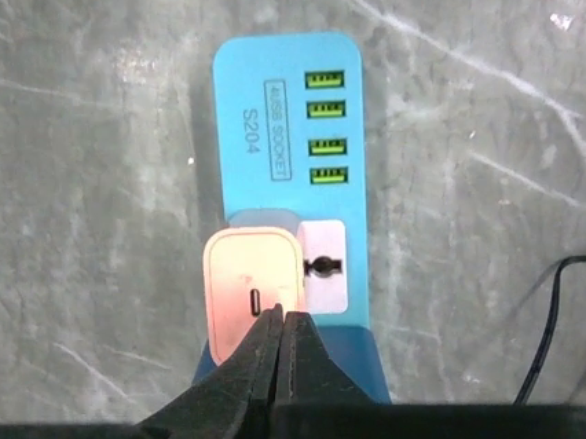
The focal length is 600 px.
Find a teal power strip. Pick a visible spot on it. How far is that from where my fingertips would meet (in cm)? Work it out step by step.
Where the fingertips would meet: at (287, 324), depth ≈ 14.9 cm
Teal power strip: at (289, 79), depth ≈ 19.4 cm
Forward = object depth - fingertip depth = 19.4 - 14.9 = 4.5 cm
Right of the fingertips ≈ -0.1 cm
Down from the fingertips ≈ -7.4 cm
Straight-line distance = √(forward² + right² + down²) = √(4.5² + (-0.1)² + (-7.4)²) = 8.7 cm
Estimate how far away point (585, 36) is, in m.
0.216
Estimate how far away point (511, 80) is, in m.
0.221
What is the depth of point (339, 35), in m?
0.190
